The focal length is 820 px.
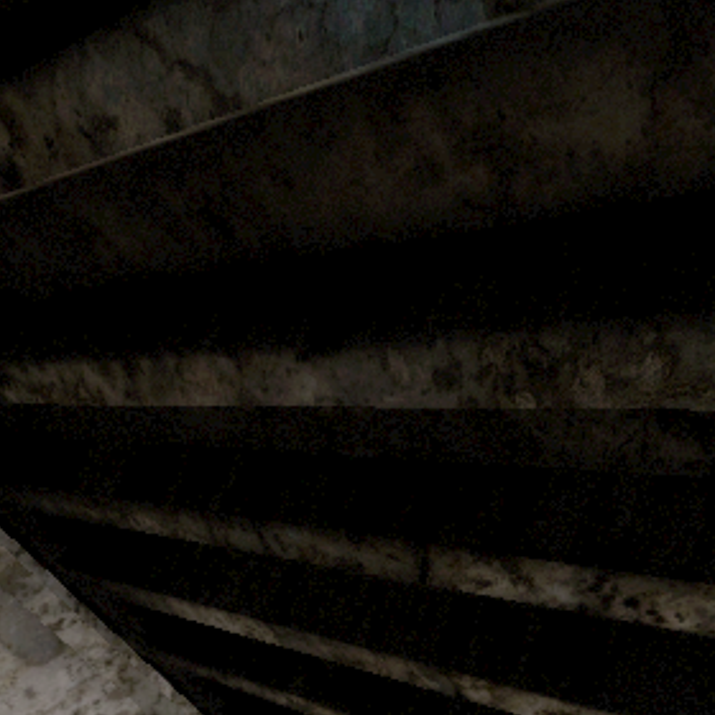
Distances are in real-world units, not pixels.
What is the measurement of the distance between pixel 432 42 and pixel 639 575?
90cm

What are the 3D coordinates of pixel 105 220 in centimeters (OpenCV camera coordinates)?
(-50, -28, 173)

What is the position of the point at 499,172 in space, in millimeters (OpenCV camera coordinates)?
(198, -254, 1100)

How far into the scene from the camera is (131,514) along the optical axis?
2.44 meters

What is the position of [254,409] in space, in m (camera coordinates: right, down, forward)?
(-0.23, 0.12, 1.96)

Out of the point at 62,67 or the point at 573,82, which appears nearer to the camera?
the point at 573,82

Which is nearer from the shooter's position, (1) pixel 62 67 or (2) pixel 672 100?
(2) pixel 672 100

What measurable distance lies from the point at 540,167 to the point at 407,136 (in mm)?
200

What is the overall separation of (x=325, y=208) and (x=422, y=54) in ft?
1.25

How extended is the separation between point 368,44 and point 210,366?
0.82 m

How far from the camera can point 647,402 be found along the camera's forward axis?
1010 mm

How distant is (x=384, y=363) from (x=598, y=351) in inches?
14.5

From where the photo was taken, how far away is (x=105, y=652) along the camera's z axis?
287 centimetres

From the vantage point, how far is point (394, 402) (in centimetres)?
132

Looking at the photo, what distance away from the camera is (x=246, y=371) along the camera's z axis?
4.93 feet

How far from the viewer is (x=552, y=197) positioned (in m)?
1.08

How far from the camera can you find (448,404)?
4.08 ft

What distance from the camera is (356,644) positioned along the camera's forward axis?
2.22 metres

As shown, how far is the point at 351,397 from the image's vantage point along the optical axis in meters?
1.37

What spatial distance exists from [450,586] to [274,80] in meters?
1.10
